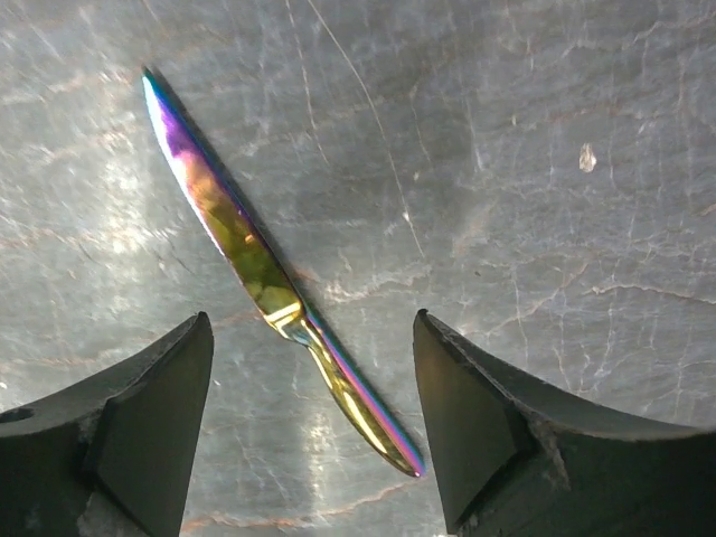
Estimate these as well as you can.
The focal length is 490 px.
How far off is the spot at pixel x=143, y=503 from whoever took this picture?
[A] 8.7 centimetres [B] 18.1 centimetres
[A]

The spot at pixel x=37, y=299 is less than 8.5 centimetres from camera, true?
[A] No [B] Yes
[A]

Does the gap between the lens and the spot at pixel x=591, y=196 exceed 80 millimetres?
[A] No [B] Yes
[B]

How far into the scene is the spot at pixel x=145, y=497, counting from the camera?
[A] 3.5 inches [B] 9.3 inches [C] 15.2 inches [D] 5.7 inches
[A]

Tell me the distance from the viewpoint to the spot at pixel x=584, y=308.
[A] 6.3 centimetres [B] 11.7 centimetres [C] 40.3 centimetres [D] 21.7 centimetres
[D]

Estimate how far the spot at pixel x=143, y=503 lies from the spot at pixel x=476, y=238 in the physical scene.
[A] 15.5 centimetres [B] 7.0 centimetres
[A]

